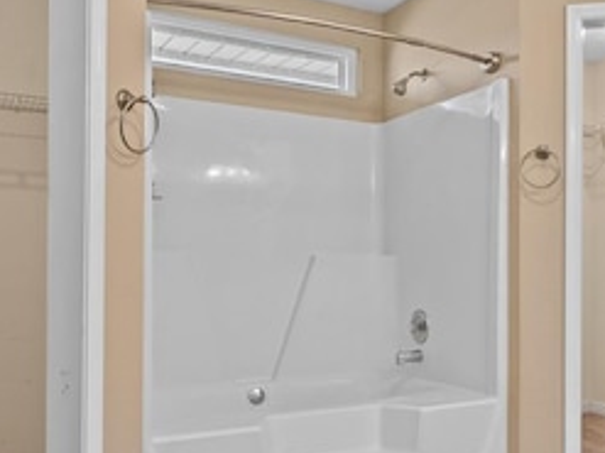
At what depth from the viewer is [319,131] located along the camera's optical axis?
4.19 metres

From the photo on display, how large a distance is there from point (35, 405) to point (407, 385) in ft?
5.47

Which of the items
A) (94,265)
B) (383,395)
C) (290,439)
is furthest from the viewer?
(383,395)

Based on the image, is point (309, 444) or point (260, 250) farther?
point (260, 250)

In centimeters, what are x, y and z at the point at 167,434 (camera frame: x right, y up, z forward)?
(-43, -70, 263)

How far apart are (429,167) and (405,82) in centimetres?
48

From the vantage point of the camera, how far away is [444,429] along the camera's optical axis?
2.99 m

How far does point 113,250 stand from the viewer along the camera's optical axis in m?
2.41

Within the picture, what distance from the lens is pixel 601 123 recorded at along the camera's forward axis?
476 cm

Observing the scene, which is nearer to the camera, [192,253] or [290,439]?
[290,439]

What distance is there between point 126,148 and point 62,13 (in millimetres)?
399

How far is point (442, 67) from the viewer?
378 centimetres

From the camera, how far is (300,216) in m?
4.13

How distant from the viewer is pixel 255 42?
417 cm

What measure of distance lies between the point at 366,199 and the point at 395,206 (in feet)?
0.69

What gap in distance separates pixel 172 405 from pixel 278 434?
82 centimetres

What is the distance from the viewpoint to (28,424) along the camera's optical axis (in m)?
3.67

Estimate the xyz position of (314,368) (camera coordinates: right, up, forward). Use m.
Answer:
(0.08, -0.75, 3.96)

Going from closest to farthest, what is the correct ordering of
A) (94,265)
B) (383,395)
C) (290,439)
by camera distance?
(94,265), (290,439), (383,395)

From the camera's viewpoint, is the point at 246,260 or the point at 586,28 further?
the point at 246,260

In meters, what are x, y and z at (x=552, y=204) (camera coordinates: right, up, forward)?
(1.05, 0.10, 3.03)

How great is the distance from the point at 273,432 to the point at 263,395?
2.34 feet

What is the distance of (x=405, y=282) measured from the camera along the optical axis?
4.00 metres
